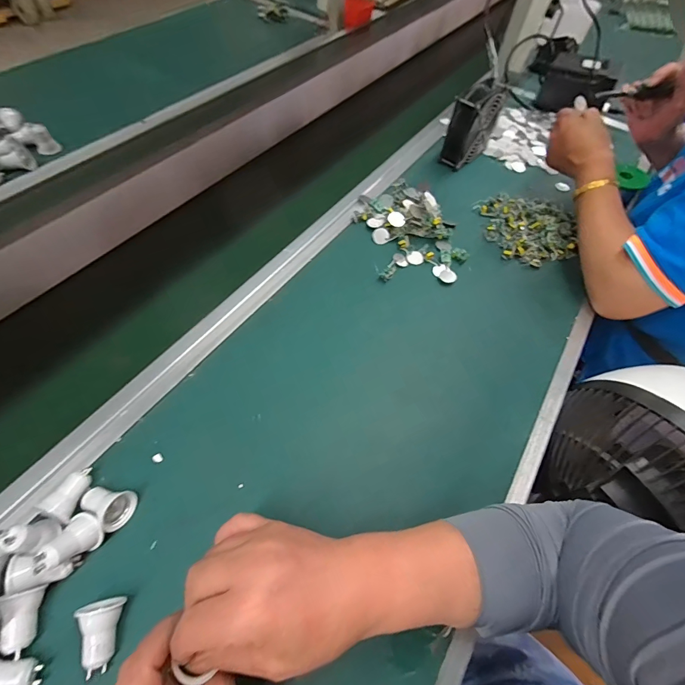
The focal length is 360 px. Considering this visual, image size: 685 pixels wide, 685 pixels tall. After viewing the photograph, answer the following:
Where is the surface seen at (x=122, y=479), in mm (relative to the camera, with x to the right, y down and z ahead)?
(-218, 136, 359)

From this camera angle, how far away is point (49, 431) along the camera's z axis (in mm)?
412

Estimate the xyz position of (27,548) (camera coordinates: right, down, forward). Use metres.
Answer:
(-0.273, 0.179, 0.315)

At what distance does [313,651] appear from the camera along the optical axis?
0.217 metres

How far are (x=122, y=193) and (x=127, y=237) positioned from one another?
2.18 inches

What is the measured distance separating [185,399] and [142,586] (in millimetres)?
175

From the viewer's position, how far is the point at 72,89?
87.2 cm

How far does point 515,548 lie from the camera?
278 millimetres

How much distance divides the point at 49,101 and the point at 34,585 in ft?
3.396

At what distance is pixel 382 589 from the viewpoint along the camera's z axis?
0.244 metres

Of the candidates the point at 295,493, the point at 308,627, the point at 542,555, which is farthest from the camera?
the point at 295,493

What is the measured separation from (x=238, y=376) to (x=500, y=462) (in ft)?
1.014

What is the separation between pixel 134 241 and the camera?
0.499 m

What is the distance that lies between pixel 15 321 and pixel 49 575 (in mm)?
273

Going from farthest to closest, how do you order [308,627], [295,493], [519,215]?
[519,215]
[295,493]
[308,627]

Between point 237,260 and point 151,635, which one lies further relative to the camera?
point 237,260

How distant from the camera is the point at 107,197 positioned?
468mm

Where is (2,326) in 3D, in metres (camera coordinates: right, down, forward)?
(-0.382, -0.018, 0.407)

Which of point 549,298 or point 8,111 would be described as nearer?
point 549,298

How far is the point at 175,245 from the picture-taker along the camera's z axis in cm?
51.7

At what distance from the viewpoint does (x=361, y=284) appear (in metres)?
0.520

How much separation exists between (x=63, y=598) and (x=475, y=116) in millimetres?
822
